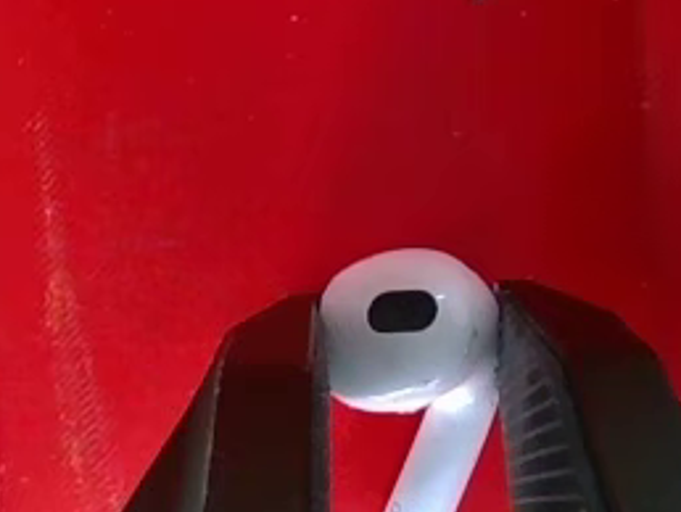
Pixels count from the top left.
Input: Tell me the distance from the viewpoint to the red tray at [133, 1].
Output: 11.2 centimetres.
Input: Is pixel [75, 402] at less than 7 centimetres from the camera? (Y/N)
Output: N.
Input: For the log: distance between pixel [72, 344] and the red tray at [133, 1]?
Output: 3.8 centimetres.
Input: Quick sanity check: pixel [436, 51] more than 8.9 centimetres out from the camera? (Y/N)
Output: Y.
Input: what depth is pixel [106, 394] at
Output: 11.6 centimetres.
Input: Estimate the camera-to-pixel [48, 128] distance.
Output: 11.3 centimetres.
